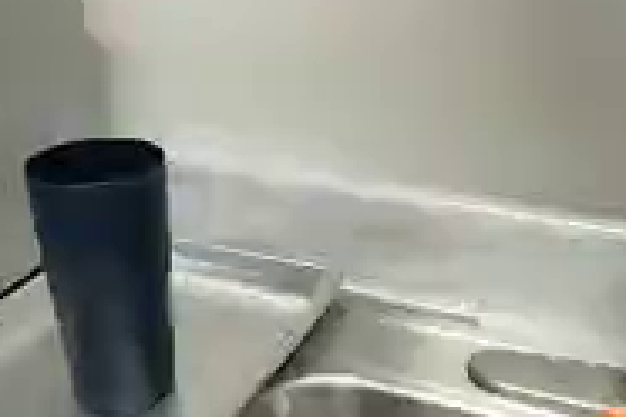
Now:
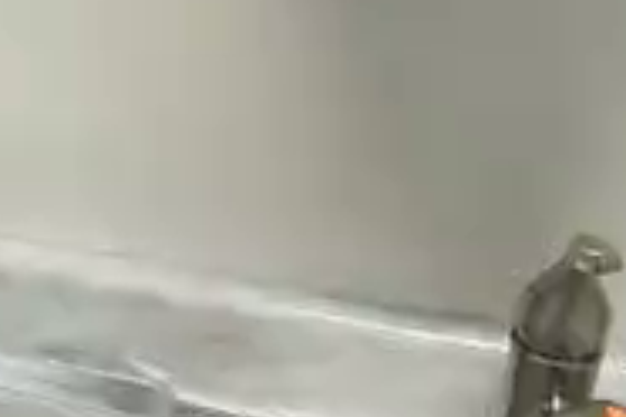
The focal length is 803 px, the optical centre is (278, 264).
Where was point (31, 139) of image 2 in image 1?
[226, 47]
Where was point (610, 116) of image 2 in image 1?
out of view
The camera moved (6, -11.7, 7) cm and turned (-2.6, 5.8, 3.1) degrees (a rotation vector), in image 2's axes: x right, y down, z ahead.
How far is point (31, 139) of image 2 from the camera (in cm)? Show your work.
Same point in image 1: (226, 47)
Lens distortion: small
Corrected for the turn = (226, 47) rotated by (2.6, -5.8, -3.1) degrees = (129, 10)
Disparity in y = 10 - 139 = -129 px
Pixels from centre = 10 - 264 = -254 px
Depth = (focal length × move down - pixels from centre × move ahead) / disparity = (803 × (-11.7) - (-254) × 7) / (-129) = (-9395.1 - (-1778)) / (-129) = -7617.1 / (-129) = 59.0 cm
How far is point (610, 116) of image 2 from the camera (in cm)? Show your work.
Same point in image 1: out of view, so can't triangulate
Estimated depth ≈ 46.4 cm
